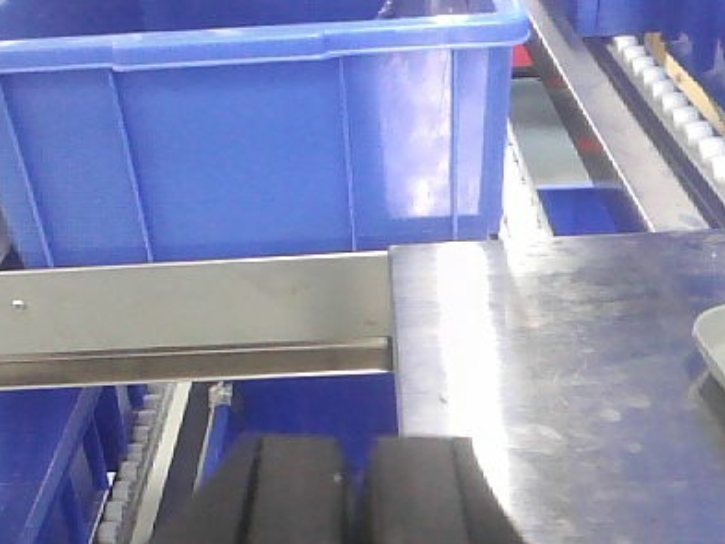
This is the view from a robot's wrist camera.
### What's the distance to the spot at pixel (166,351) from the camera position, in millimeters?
635 millimeters.

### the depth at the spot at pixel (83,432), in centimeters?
113.1 centimeters.

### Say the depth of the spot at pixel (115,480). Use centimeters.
123.0 centimeters.

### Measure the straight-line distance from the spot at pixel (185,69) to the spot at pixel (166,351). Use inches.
8.2 inches.

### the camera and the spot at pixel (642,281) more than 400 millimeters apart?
Yes.

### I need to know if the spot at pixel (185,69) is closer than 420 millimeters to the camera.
No.

